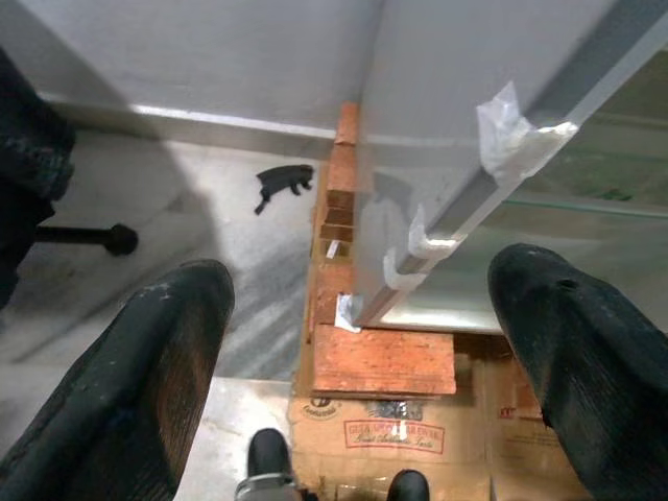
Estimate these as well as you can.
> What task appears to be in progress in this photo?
Possibly picking something up off the floor
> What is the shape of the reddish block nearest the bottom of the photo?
The reddish block is rectangular.
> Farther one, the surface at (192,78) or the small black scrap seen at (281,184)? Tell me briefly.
Farther: the small black scrap seen at (281,184)
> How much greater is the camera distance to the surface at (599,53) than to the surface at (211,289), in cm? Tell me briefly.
I'd say 6.2 cm.
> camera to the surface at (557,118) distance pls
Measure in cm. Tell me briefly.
17.5 cm.
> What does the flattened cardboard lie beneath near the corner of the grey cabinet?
A reddish brick
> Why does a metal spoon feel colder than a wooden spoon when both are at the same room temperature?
Metal conducts heat away from the hand more quickly than wood does.
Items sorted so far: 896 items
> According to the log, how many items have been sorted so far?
896 items
